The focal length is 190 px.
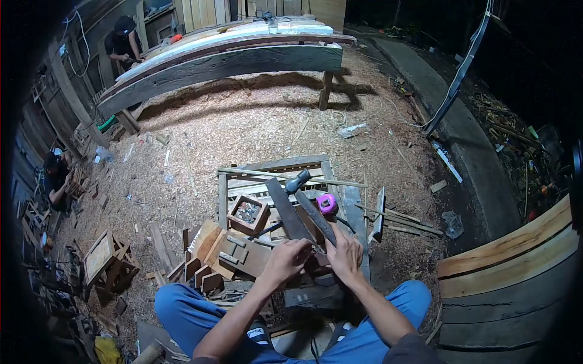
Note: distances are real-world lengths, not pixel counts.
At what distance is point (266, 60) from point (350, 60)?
5.403ft

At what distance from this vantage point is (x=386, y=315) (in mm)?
302

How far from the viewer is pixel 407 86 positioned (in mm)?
2047

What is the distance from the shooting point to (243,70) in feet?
3.236

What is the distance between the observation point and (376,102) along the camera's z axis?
1.489 metres

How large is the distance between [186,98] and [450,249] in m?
2.338

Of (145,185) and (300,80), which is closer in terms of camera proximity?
(145,185)

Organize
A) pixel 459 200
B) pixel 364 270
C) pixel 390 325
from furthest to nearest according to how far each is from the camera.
pixel 459 200 > pixel 364 270 > pixel 390 325

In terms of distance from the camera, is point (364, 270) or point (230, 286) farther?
point (364, 270)

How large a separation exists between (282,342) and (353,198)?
0.760 meters

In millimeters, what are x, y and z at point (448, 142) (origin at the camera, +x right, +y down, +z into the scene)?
(1481, -448, 1369)

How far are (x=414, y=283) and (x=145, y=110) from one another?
226.8 centimetres

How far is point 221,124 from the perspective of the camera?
4.101 ft

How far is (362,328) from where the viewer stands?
0.380m

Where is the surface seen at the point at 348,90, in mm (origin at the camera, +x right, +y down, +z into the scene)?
(471, -911, 1548)

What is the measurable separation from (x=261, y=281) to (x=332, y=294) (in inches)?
23.11

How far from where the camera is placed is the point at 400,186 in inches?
42.58

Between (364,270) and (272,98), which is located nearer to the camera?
(364,270)

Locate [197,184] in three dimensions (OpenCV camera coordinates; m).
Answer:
(-0.626, -0.015, 1.035)

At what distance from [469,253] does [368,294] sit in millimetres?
725

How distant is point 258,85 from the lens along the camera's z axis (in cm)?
133.6

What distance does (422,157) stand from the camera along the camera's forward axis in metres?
1.218

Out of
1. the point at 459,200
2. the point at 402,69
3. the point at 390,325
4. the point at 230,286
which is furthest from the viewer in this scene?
the point at 402,69
